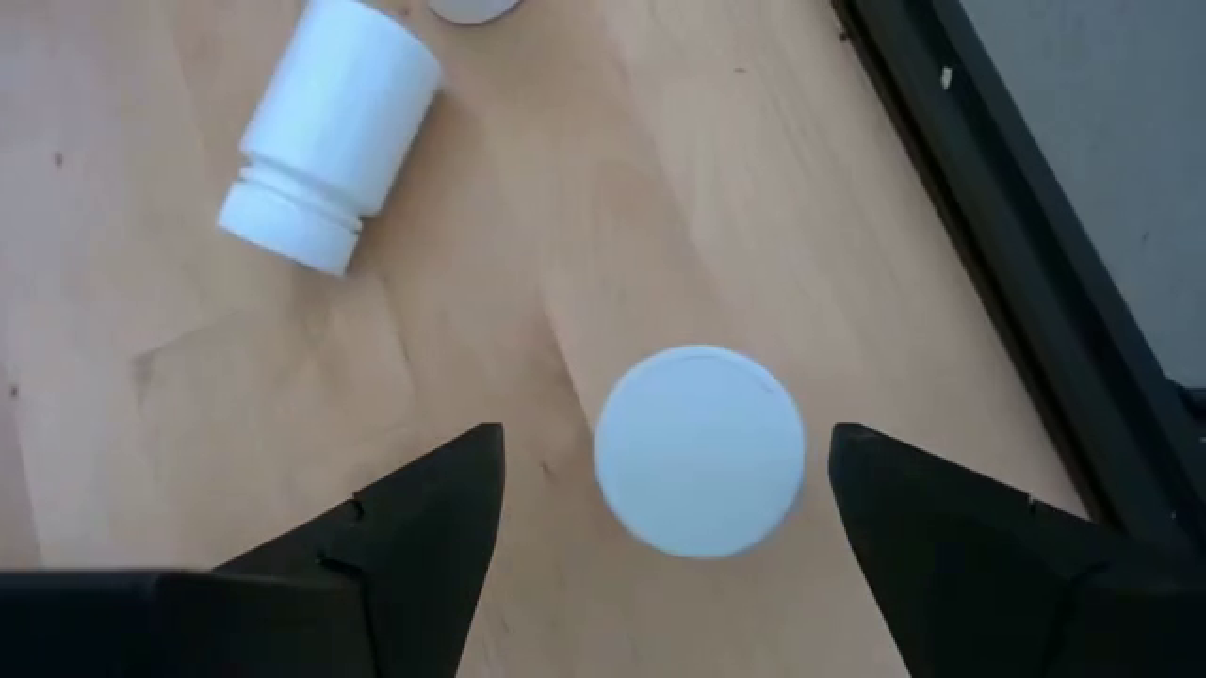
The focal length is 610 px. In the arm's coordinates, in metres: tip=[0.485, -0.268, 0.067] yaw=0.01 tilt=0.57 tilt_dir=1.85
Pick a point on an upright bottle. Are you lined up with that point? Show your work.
Upright bottle: pixel (701, 452)
Going straight down, the gripper lands at: (664, 445)
Gap right in the image ≈ 0.007 m
Gap up in the image ≈ -0.001 m
Image right, in the arm's axes = (cos(yaw), sin(yaw)) = (cos(0.01), sin(0.01)) = (1.000, 0.010)
Image up, in the arm's axes = (-sin(yaw), cos(yaw)) = (-0.010, 1.000)
Move = gap right · image right + gap up · image up = 0.007 · (1.000, 0.010) + (-0.001) · (-0.010, 1.000) = (0.007, -0.001) m
Goal = tip + move = (0.485, -0.268) + (0.007, -0.001) = (0.492, -0.269) m
Distance to move = √(0.007² + (-0.001)²) = 0.007 m
Lined up (within 0.02 m)? 0.007 < 0.02, so yes
